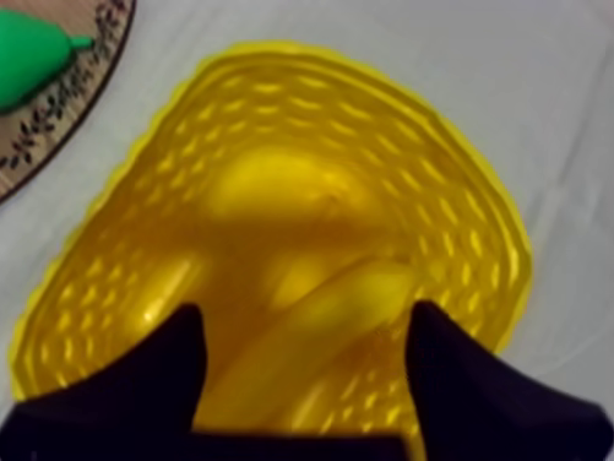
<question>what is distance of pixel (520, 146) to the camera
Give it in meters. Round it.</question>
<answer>0.33</answer>
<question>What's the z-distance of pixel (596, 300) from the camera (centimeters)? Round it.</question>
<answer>33</answer>
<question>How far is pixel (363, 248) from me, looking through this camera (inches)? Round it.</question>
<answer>12</answer>
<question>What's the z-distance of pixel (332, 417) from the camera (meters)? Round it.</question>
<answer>0.27</answer>
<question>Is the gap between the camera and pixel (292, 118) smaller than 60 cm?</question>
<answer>yes</answer>
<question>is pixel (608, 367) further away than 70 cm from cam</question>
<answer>no</answer>
